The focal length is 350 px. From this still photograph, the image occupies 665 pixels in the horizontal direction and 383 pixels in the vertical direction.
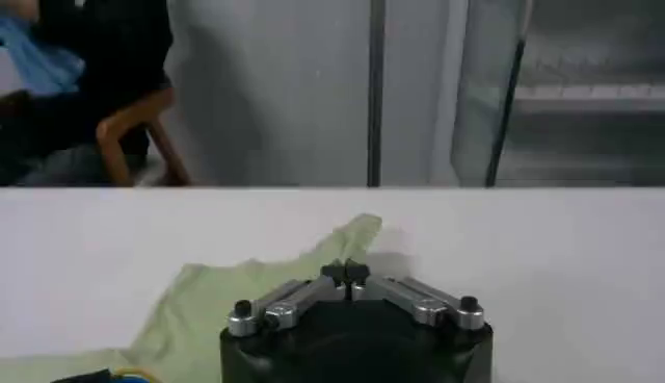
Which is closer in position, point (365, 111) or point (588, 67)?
point (588, 67)

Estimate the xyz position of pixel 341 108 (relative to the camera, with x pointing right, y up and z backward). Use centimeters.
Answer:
(2.2, 41.8, -161.5)

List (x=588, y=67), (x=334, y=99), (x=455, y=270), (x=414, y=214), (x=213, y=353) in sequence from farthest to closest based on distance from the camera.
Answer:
(x=334, y=99) → (x=588, y=67) → (x=414, y=214) → (x=455, y=270) → (x=213, y=353)

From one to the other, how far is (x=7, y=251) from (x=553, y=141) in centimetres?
156.5

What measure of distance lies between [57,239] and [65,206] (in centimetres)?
7.0

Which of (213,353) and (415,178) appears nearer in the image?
(213,353)

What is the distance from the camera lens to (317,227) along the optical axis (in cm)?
33.0

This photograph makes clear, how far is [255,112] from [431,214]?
145.9cm

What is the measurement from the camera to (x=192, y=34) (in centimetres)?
149.8

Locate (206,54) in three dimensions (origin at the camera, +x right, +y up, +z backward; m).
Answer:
(-0.586, 0.643, -1.536)

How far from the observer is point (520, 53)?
2.507 feet

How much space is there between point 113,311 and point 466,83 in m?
1.17

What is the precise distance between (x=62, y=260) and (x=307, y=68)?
1395 mm

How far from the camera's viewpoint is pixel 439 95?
1.54m

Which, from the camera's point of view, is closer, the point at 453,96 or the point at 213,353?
the point at 213,353

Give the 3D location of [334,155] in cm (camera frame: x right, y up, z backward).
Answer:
(-1.3, 21.4, -173.4)

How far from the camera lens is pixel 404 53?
147.4 centimetres

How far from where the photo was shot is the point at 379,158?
1.71 meters

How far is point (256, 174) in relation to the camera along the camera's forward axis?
1.81m

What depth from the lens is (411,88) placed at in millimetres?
1542

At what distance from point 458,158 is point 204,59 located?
3.891 feet

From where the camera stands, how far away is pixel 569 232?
0.31m

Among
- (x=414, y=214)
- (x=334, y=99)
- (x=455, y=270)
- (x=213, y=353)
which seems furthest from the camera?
(x=334, y=99)
